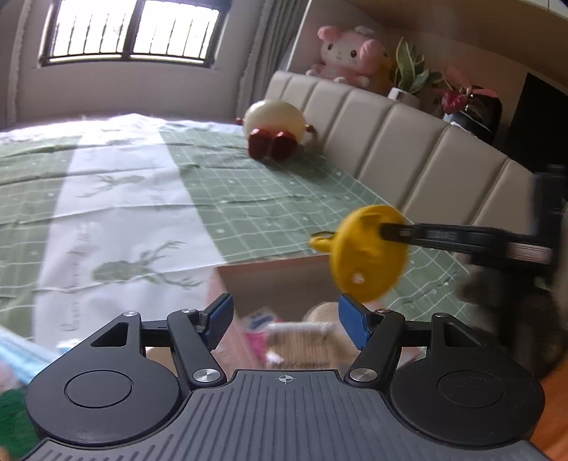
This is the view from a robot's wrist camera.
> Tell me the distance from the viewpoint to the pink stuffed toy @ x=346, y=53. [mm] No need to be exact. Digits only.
1042
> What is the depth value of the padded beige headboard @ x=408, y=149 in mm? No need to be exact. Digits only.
648
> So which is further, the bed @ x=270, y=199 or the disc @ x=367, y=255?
bed
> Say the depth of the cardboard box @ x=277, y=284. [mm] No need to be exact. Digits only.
353
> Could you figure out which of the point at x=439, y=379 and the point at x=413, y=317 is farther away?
point at x=413, y=317
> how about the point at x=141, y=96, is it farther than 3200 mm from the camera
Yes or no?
no
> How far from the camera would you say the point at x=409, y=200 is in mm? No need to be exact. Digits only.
656
